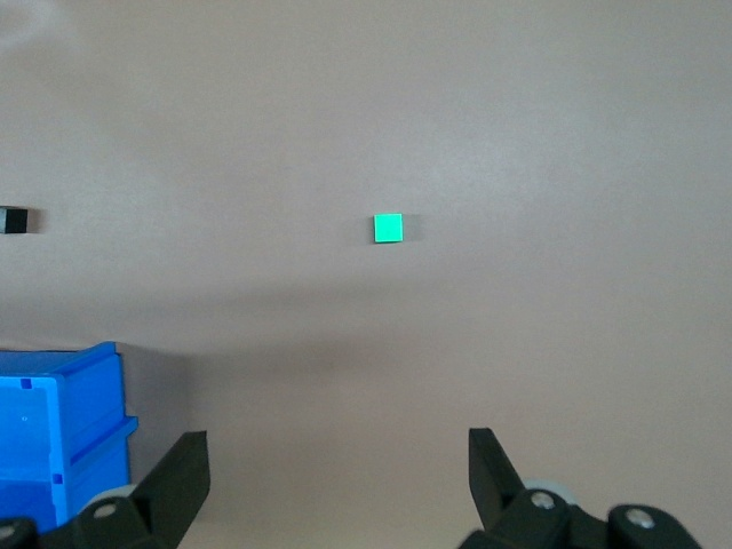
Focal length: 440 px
What two moves in the plane perpendicular to the gripper's axis would put the TCP in line with the green cube at (389, 228), in centimeters? Reply in plain English.
The sideways and vertical offset from the gripper's axis to the green cube at (389, 228) is 4.1 cm right and 7.4 cm up.

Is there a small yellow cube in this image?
No.

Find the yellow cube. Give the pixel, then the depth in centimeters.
I can't answer that: there isn't a yellow cube in the photo.

